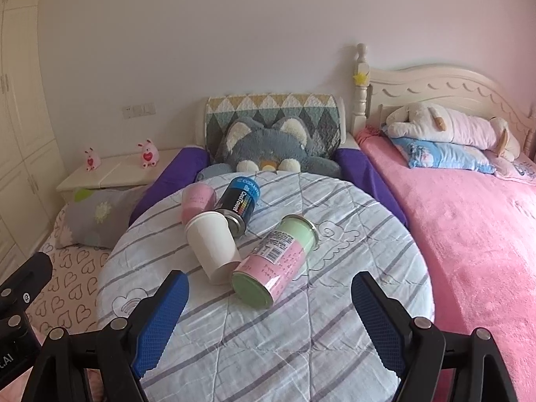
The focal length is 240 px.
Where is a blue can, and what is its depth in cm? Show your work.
Position in the image: (239, 199)
Edge pixels: (220, 198), (253, 212)
Size in the image = sqrt((253 - 220)^2 + (212 - 198)^2) = 36 px
True size: about 6.1 cm
Distance from the camera = focal length * true size / size in the image = 240 * 6.1 / 36 = 40.7 cm
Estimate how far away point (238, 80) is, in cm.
118.6
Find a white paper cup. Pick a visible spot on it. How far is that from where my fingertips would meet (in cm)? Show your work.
Where the fingertips would meet: pixel (270, 277), depth: about 12.9 cm
White paper cup: pixel (209, 236), depth: about 33.9 cm
Forward = object depth - fingertip depth = 33.9 - 12.9 = 21.0 cm
Right of the fingertips: about -8.6 cm
Down from the fingertips: about 0.0 cm
Distance = sqrt(forward^2 + right^2 + down^2) = sqrt(21.0^2 + (-8.6)^2 + 0.0^2) = 22.7 cm
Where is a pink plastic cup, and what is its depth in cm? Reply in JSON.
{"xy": [198, 197], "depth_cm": 43.3}
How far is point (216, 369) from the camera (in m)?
0.23
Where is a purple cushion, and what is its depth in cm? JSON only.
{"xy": [182, 171], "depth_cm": 97.0}
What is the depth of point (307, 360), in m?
0.24
